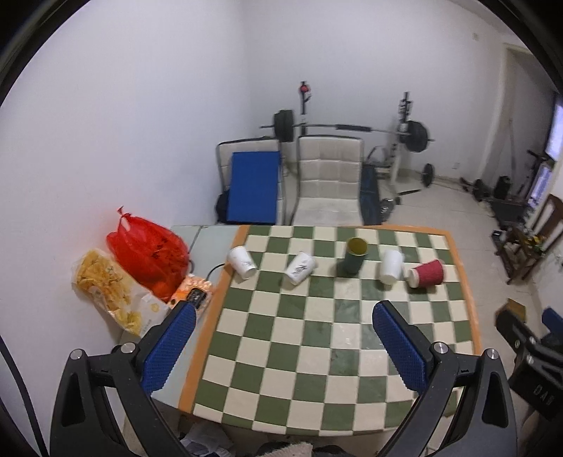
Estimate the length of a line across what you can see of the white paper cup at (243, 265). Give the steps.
True size ≈ 10.2 cm
Edges: (232, 249), (251, 276)
Size in pixels = √((251 − 232)² + (276 − 249)²) = 33 px
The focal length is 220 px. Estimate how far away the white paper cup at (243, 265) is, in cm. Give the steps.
Distance = focal length × true size ÷ size in pixels = 220 × 10.2 ÷ 33 = 68.0 cm
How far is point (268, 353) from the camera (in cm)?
49.7
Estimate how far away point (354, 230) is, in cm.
77.0
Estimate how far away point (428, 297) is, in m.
0.55
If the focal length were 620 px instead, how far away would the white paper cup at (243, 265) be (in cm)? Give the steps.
Distance = focal length × true size ÷ size in pixels = 620 × 10.2 ÷ 33 = 191.6 cm
